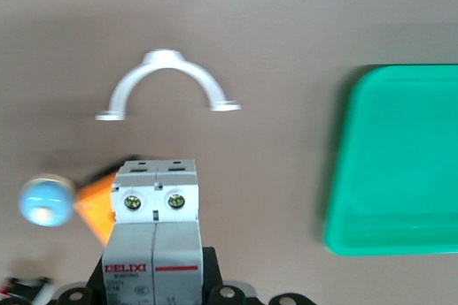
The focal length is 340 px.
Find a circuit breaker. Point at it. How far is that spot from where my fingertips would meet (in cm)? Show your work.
Where the fingertips would meet: pixel (159, 264), depth ≈ 16.4 cm
Circuit breaker: pixel (156, 240), depth ≈ 12.8 cm
Ahead = object depth - fingertip depth = 12.8 - 16.4 = -3.6 cm
Right of the fingertips ≈ 0.1 cm
Down from the fingertips ≈ -2.2 cm
Total distance = sqrt(ahead^2 + right^2 + down^2) = sqrt((-3.6)^2 + 0.1^2 + (-2.2)^2) = 4.2 cm
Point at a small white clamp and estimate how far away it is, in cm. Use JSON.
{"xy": [165, 59], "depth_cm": 36.4}
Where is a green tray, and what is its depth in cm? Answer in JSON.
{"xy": [397, 166], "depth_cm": 44.8}
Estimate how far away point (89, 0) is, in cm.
35.1
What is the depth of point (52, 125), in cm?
40.2
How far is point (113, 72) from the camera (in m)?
0.382
